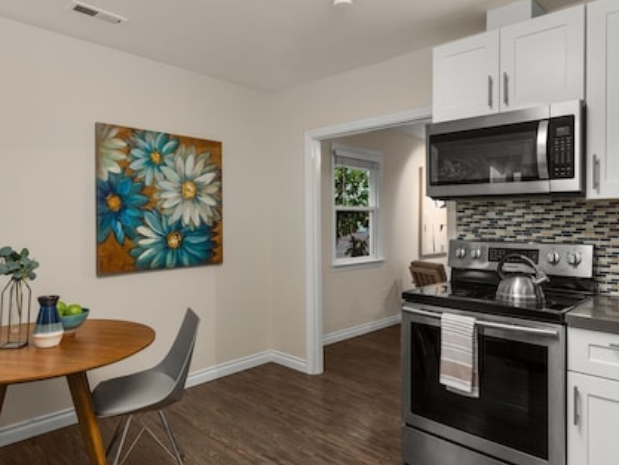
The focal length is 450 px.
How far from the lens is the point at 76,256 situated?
2.86 metres

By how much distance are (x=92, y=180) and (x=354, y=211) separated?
2874 mm

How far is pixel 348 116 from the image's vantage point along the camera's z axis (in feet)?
11.5

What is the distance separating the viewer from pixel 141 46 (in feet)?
9.69

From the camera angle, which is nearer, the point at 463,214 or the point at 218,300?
the point at 463,214

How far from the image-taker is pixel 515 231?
8.66 feet

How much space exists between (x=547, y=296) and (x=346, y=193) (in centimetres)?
289

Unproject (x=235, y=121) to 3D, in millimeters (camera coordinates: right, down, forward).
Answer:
(-639, -956, 3814)

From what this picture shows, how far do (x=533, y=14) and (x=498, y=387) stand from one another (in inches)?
73.6

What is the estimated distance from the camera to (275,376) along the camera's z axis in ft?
12.3

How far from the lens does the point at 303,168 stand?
12.5 ft

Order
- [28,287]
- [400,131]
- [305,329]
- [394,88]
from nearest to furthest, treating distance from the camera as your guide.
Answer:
[28,287], [394,88], [305,329], [400,131]

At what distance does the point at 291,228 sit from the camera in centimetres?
393

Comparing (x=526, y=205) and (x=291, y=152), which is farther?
(x=291, y=152)

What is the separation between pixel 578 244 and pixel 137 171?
2.76 m

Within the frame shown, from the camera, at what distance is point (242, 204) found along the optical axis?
153 inches

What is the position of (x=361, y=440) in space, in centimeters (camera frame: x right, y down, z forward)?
(30, 122, 269)

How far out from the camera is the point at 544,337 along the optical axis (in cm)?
191

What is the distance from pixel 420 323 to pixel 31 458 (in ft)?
7.29

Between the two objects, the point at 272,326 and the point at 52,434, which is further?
the point at 272,326

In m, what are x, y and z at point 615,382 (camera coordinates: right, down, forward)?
(1.18, 0.58, 1.78)

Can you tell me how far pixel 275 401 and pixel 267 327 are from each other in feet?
3.15

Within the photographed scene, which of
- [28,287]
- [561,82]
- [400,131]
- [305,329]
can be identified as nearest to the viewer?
[561,82]
